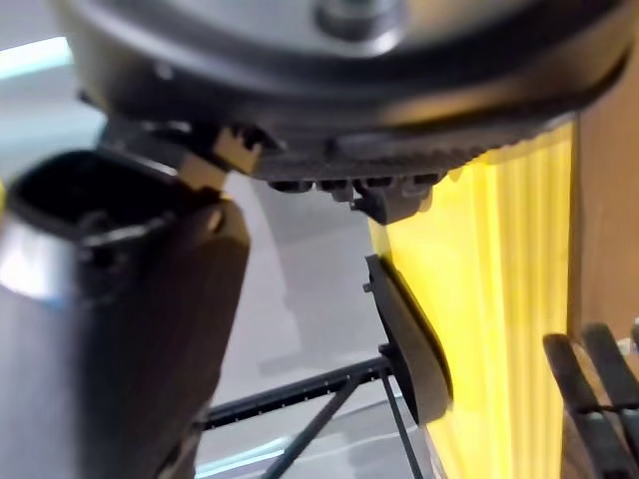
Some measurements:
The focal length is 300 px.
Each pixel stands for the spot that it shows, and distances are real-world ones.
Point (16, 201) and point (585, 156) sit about 19.2cm from each other.
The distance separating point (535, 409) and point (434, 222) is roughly 15.3cm.
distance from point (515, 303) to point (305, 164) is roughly 16.7cm
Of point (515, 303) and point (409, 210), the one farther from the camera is point (409, 210).
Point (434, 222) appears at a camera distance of 26.8cm.
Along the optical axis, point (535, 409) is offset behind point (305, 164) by 12.8cm.
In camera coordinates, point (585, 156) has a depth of 13.9cm.
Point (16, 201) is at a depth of 3.5cm.
